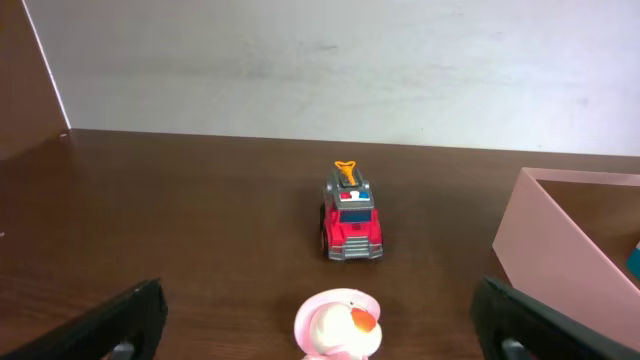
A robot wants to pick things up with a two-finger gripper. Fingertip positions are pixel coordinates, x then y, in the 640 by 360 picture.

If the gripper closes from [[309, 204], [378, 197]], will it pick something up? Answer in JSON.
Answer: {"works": true}

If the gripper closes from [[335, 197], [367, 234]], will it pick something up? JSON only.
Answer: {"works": false, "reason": "finger_hits_object"}

